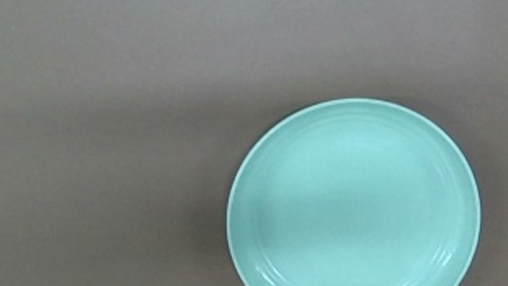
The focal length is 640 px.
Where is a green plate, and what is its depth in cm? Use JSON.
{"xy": [355, 212], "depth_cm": 51.8}
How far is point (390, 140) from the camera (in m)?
0.507
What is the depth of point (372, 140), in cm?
50.7
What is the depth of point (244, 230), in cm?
50.3
